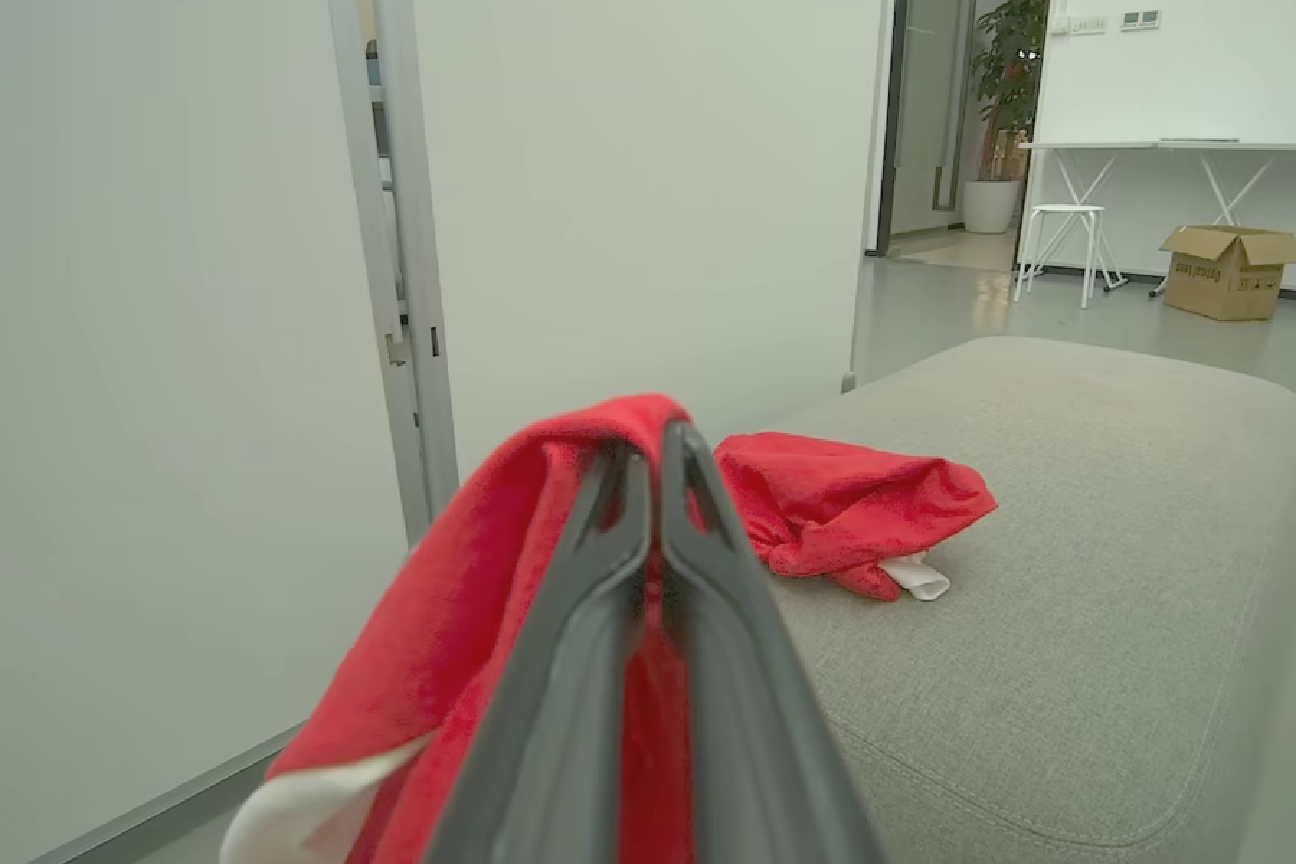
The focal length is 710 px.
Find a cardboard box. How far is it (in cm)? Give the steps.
Pixel: (1230, 258)
Edge pixels: (1231, 226), (1231, 318)
Size in the image = 318 - 226 = 92 px
True size ≈ 35.8 cm
Depth = focal length · true size / size in the image = 710 · 35.8 / 92 = 276.3 cm
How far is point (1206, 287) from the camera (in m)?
2.702
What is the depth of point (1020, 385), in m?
0.955
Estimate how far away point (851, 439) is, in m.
0.795
